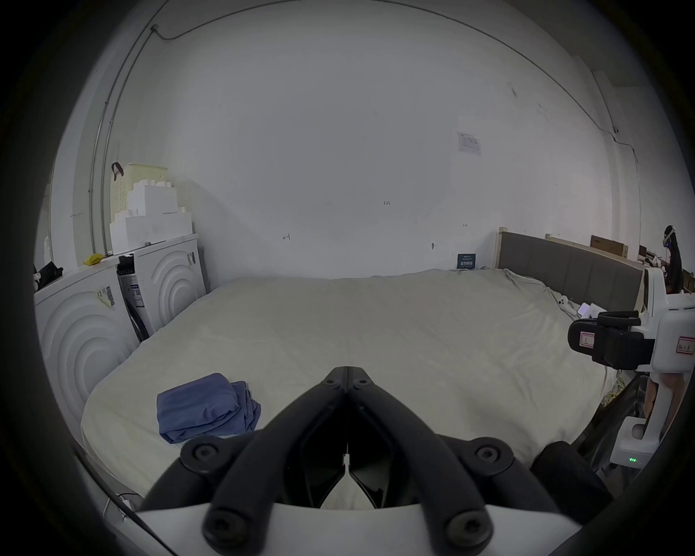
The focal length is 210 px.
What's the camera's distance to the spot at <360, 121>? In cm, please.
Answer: I'd estimate 107.1 cm.
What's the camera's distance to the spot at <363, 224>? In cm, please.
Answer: I'd estimate 127.5 cm.
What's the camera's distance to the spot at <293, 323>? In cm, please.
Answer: I'd estimate 71.2 cm.
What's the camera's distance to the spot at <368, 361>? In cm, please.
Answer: I'd estimate 52.2 cm.
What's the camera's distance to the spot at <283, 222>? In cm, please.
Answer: I'd estimate 122.3 cm.
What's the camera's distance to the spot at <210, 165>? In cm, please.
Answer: I'd estimate 104.8 cm.
